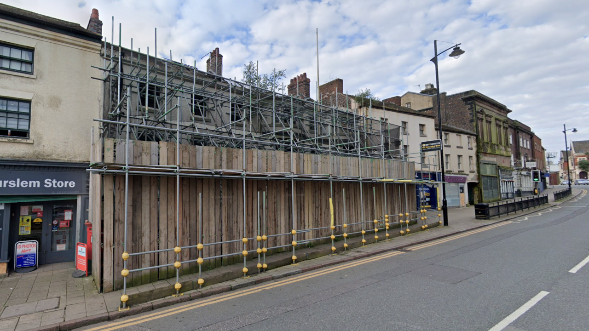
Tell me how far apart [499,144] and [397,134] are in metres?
23.3

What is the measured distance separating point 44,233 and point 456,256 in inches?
531

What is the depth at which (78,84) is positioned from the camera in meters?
10.7

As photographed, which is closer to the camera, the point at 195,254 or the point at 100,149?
the point at 100,149

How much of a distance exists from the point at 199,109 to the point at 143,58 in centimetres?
353

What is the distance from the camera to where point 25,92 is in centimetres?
980

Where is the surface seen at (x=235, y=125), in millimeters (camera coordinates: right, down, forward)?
(-2822, -1915, 14305)

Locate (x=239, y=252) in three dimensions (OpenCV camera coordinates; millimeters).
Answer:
(-1500, 2366, 8109)

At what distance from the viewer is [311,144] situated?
13164 mm

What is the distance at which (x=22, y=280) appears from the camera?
8000mm

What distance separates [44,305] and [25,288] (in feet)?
6.70

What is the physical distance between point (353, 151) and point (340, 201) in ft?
22.2

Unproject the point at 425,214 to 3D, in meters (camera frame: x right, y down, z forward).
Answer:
(6.79, 2.52, 15.43)

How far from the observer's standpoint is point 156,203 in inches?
273

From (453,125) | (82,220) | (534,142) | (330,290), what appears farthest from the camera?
(534,142)

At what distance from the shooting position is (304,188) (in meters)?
10.1

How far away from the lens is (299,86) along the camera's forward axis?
20203 mm

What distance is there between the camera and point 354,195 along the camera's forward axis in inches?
471

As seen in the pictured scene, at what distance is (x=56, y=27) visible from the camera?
10461 millimetres

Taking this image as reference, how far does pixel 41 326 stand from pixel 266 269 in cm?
463

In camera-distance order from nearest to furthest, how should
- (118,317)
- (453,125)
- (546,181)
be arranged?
(118,317) < (453,125) < (546,181)

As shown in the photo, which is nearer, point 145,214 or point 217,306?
point 217,306

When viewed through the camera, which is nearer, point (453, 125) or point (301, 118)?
point (301, 118)
